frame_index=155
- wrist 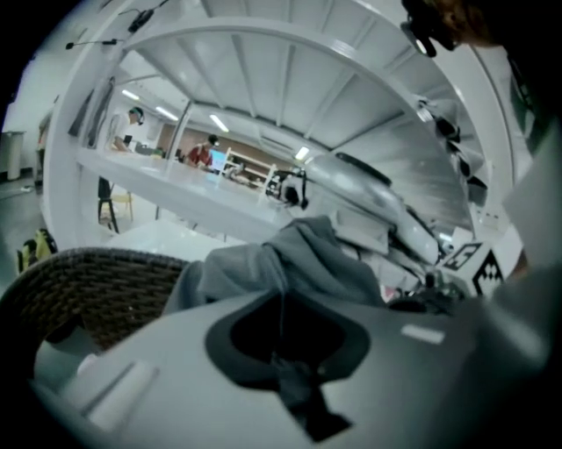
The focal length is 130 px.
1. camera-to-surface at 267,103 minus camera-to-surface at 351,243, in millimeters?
About 241 millimeters
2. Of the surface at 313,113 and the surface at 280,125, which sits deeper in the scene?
The surface at 280,125
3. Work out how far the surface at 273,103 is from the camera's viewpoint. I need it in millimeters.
About 473 millimeters
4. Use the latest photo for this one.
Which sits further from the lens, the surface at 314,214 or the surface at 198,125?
The surface at 198,125
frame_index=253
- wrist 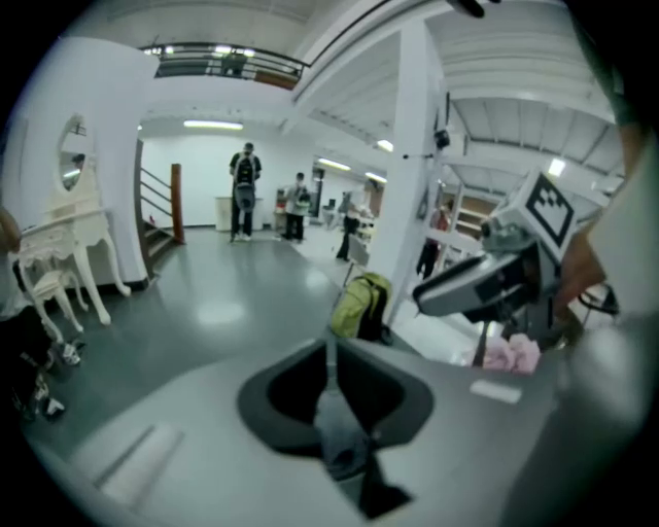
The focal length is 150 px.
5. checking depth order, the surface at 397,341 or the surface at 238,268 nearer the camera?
The surface at 397,341
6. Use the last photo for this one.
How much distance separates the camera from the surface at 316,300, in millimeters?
About 1292 millimeters
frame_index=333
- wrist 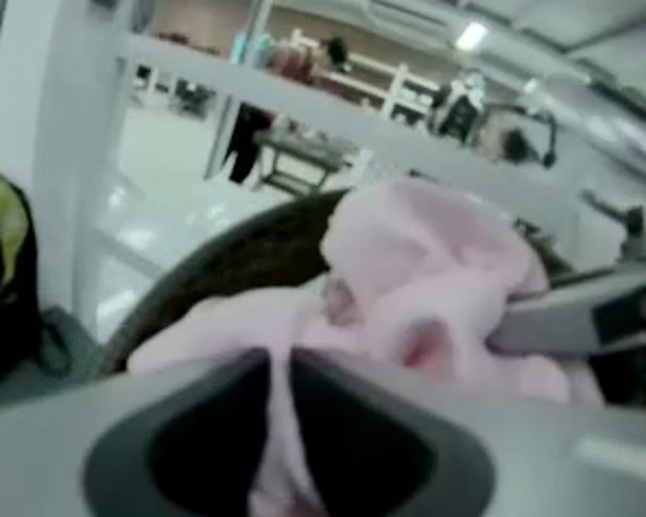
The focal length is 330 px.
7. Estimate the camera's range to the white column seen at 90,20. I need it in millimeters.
About 409 millimeters
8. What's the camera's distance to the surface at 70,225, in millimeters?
About 636 millimeters
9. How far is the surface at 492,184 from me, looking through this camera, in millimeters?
About 421 millimeters
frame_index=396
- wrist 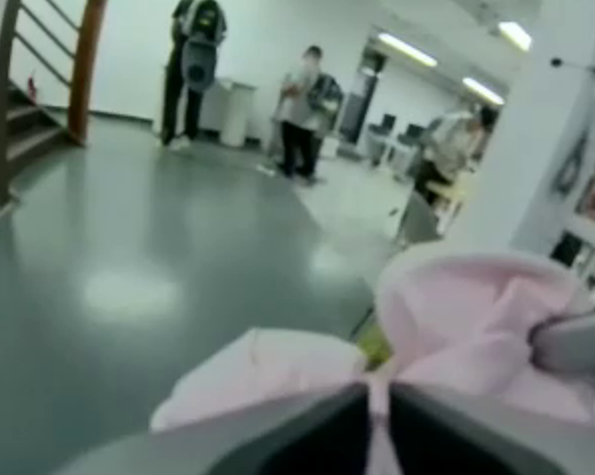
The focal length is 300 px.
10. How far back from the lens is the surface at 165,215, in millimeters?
About 1687 millimeters
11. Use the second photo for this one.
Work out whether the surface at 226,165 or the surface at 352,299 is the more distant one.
The surface at 226,165
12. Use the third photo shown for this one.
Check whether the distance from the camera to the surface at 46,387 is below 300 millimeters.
No
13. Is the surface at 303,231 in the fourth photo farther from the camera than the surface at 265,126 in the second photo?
No
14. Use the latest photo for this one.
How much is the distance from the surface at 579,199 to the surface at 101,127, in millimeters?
About 3854 millimeters
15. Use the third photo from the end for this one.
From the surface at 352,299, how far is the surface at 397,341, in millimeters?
About 439 millimeters
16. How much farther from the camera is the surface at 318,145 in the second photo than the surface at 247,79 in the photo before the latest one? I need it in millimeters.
3559 millimeters
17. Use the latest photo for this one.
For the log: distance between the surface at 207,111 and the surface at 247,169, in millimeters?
About 1232 millimeters
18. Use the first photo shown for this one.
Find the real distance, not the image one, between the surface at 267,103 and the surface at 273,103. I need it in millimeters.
About 32 millimeters
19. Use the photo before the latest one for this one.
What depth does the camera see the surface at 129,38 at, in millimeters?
About 445 millimeters
